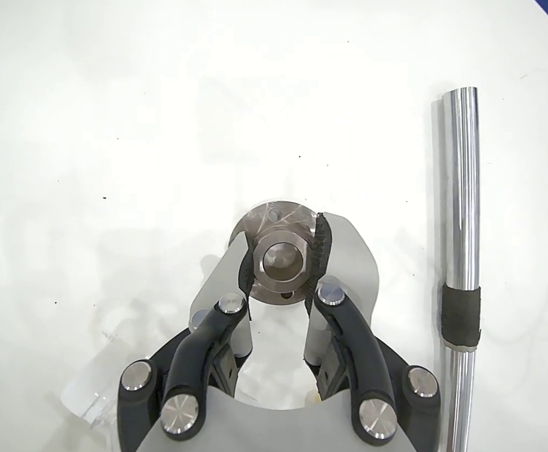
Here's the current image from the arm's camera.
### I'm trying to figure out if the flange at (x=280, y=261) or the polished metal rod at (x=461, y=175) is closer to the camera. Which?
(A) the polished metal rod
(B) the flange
B

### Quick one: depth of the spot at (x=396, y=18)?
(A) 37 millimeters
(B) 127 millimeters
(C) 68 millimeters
B

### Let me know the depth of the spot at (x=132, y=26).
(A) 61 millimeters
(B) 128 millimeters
B

